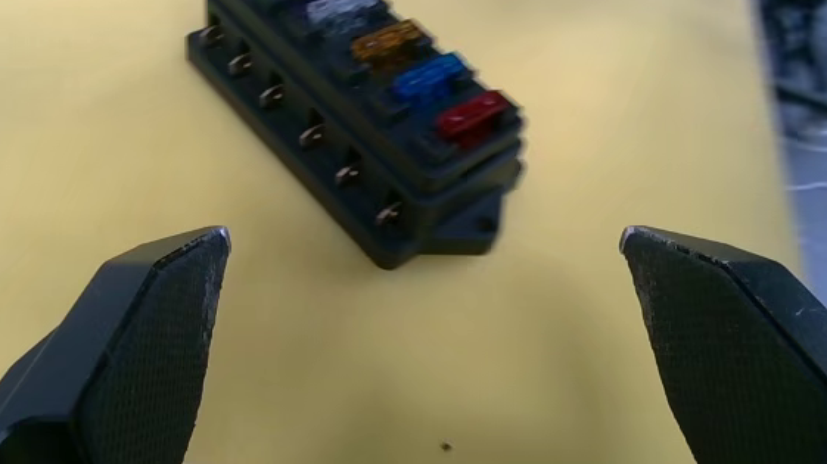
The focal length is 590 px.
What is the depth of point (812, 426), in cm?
6.1
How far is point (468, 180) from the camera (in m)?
0.144
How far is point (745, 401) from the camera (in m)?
0.069
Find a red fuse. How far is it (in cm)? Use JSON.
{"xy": [466, 124], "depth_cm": 14.1}
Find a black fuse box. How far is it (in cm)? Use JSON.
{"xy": [381, 121], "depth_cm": 14.1}
